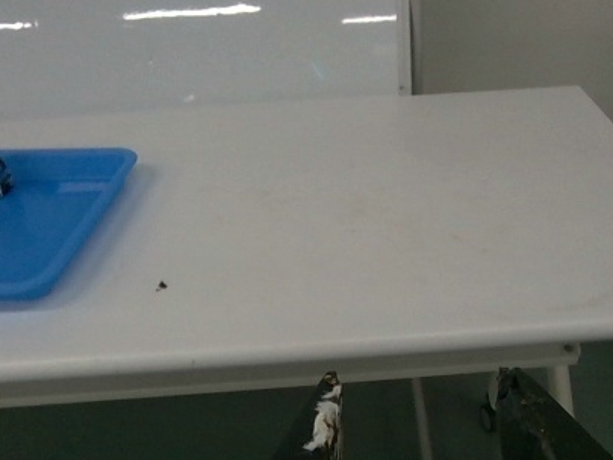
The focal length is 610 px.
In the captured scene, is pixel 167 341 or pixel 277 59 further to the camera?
pixel 277 59

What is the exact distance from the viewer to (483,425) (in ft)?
4.001

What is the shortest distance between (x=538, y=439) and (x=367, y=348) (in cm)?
42.7

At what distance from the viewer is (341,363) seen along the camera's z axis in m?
0.507

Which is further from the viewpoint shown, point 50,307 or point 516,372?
point 50,307

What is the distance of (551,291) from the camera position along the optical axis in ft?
1.714

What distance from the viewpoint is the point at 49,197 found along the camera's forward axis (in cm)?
72.5

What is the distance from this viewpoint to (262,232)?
24.87 inches

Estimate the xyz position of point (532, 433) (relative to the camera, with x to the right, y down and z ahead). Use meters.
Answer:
(0.031, 0.028, 0.081)

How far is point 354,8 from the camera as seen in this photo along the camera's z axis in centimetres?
86.6

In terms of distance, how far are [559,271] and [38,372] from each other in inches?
17.82

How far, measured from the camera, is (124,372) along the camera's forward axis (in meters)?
0.510

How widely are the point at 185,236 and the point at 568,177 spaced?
0.421m

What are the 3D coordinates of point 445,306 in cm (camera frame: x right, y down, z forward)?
(12.1, 6.7, 52.1)

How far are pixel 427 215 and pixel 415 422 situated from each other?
0.745 m

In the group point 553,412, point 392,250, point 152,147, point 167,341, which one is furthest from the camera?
point 152,147

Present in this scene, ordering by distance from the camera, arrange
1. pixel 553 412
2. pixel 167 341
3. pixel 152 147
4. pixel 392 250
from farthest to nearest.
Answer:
pixel 152 147 > pixel 392 250 > pixel 167 341 > pixel 553 412

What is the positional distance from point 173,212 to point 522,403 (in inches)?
24.25

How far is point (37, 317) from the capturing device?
0.556 metres

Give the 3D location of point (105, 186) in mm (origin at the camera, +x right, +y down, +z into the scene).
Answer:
(-208, -44, 668)

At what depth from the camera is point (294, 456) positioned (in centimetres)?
7.7

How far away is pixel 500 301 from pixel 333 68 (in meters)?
0.493

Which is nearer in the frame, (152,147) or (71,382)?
(71,382)
